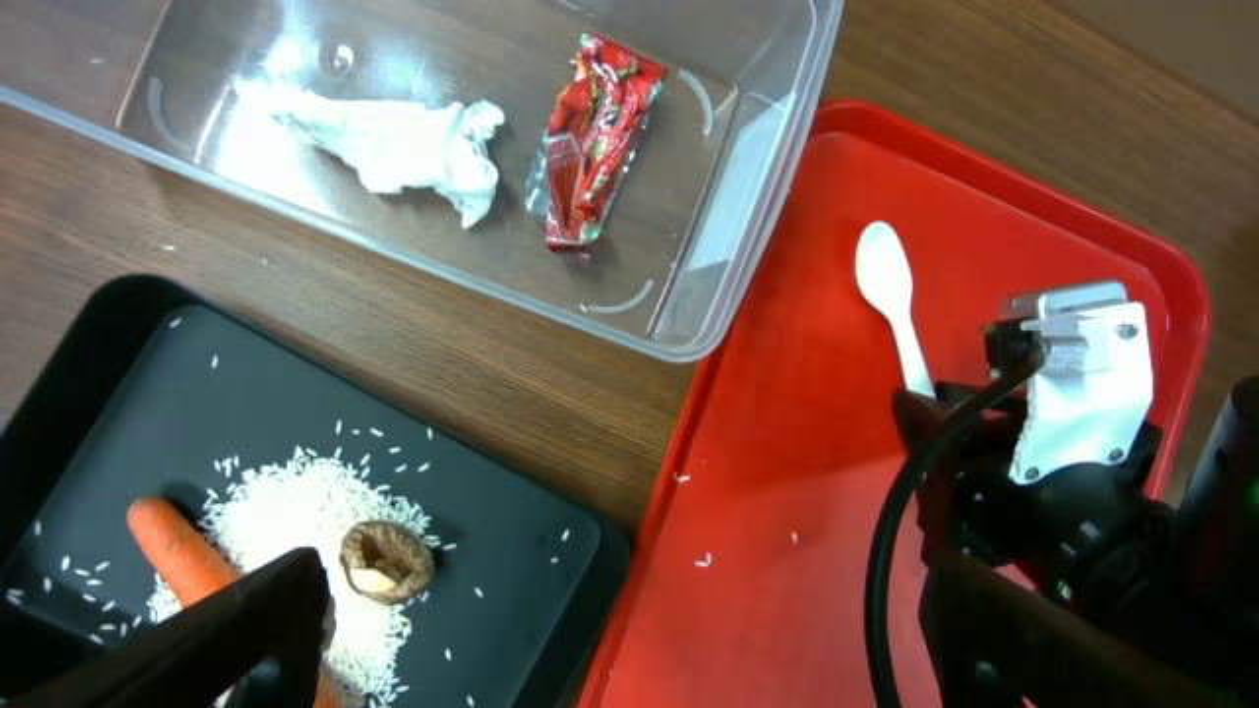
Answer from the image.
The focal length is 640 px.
To switch this shot from landscape to portrait, suppose you rotate it a quarter turn to the left, counterclockwise. Would the carrot then sit below or above the red foil wrapper? Answer in JSON.
=> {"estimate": "below"}
If the red foil wrapper got shoved away from the white tissue wad, would it move to the right from the camera's view? Answer in JSON.
=> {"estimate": "yes"}
Was the camera aimed too far left to have the white tissue wad centred? Answer in JSON.
=> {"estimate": "no"}
If the robot must leave behind whichever item appears nearer the top of the photo, which of the carrot or the red foil wrapper does it take? Answer in JSON.
=> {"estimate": "the carrot"}
